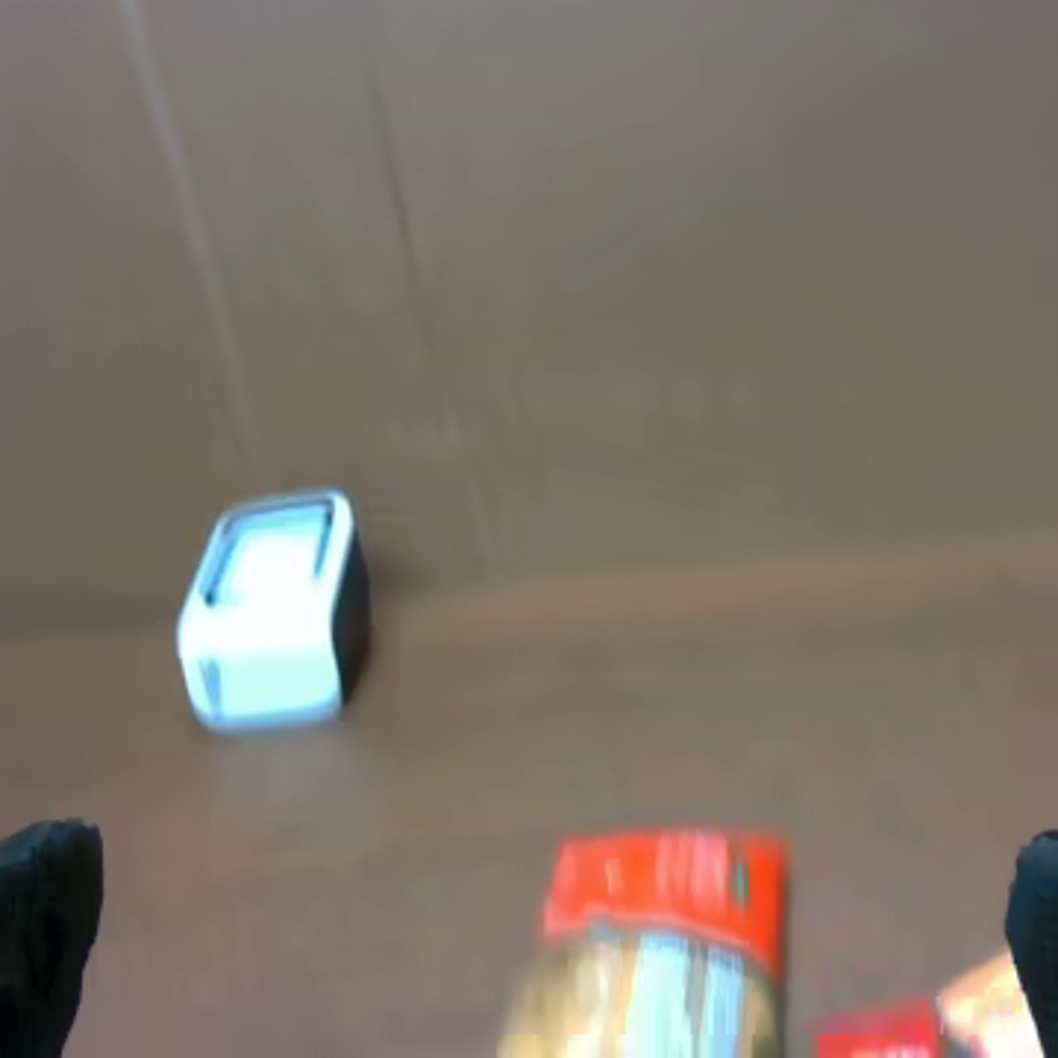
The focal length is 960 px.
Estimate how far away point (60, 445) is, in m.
0.678
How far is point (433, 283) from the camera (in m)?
0.595
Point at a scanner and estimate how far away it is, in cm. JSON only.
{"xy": [268, 612], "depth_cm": 52.7}
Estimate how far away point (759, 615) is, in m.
0.552
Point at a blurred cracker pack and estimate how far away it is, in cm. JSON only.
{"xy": [656, 936], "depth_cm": 29.5}
